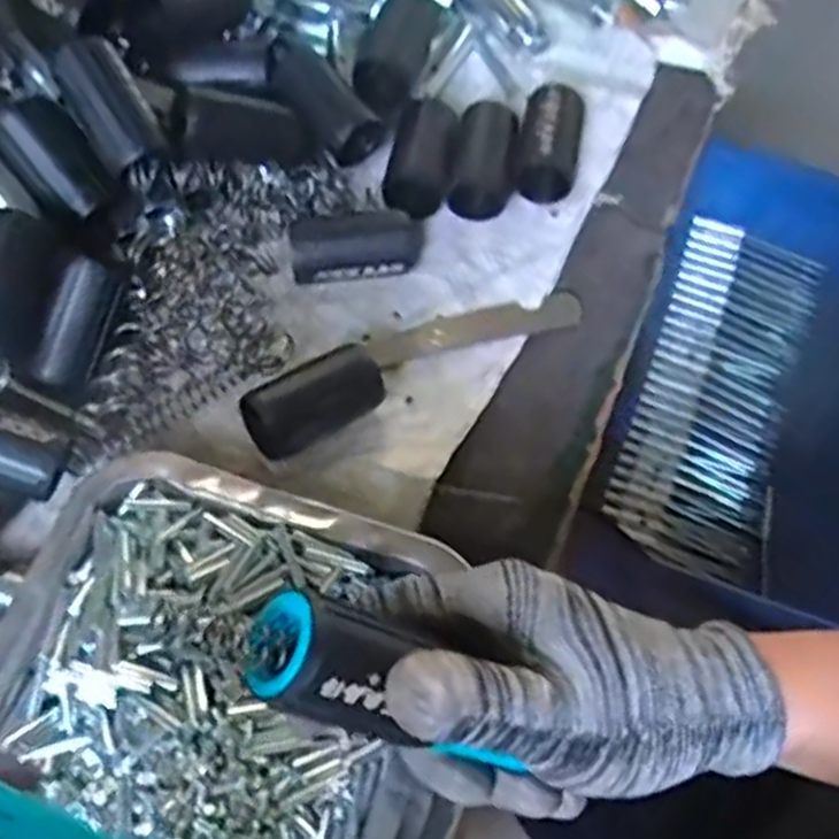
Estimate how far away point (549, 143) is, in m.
0.47
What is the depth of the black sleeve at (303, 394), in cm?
40.8
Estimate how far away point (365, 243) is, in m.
0.44
